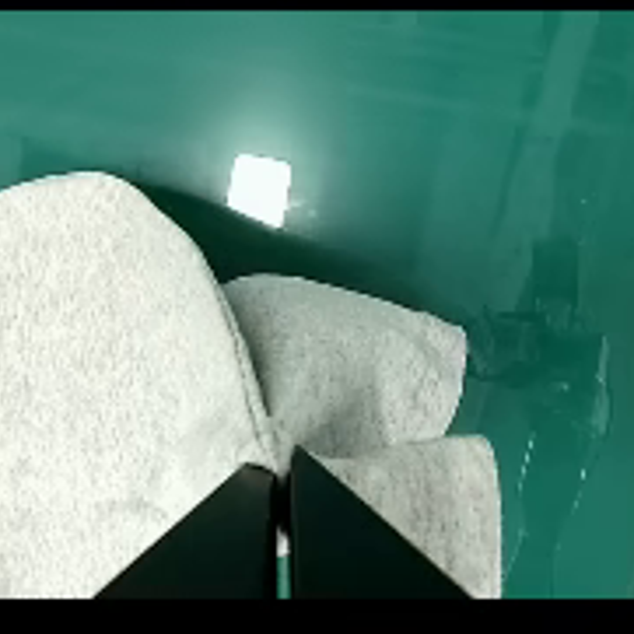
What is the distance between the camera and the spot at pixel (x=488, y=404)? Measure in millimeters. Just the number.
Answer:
365
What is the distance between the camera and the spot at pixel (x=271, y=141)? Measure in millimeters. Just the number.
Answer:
368
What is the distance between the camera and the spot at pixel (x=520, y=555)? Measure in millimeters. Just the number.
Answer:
371
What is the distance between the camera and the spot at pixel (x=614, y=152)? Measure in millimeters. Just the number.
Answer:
348
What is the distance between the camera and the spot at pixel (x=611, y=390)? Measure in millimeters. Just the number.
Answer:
357
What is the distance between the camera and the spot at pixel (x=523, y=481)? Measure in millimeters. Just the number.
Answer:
368
